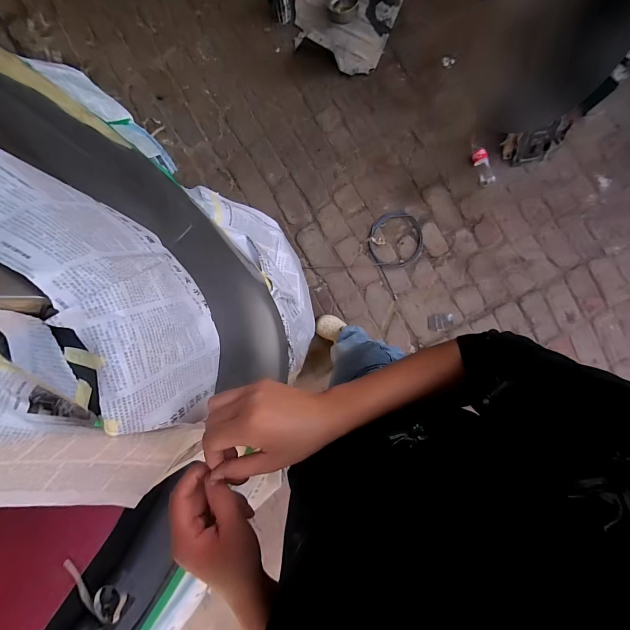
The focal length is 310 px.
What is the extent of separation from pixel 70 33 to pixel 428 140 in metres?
1.793

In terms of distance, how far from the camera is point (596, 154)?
137.6 cm

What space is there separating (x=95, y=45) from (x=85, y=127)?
153.7cm

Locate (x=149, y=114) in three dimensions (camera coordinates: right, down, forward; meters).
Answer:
(-0.792, -0.960, 1.525)

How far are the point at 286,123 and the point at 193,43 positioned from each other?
1.923 ft

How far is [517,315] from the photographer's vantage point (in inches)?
53.93

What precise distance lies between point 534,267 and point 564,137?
567 mm

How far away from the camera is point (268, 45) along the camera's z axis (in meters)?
1.476

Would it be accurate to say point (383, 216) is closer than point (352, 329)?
No

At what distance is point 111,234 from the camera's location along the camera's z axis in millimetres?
334

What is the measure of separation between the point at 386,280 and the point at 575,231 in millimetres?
881

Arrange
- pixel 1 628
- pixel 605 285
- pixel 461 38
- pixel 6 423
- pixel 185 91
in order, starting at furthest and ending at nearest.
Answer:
pixel 461 38 → pixel 185 91 → pixel 605 285 → pixel 1 628 → pixel 6 423

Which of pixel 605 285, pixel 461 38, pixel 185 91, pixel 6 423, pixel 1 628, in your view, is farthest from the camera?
pixel 461 38

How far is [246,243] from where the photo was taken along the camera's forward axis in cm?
89.1

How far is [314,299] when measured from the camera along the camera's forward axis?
4.710 feet

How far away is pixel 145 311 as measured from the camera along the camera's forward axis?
12.03 inches

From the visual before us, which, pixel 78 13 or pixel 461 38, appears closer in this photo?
pixel 78 13

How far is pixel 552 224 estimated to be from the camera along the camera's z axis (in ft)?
4.548

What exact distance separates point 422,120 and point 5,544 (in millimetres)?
2025

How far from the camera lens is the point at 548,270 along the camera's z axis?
136.9cm

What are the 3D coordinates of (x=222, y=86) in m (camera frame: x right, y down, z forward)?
(-0.436, -1.076, 1.489)

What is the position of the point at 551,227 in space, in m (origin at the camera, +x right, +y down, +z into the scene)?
(1.072, -0.398, 1.384)

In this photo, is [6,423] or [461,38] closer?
[6,423]
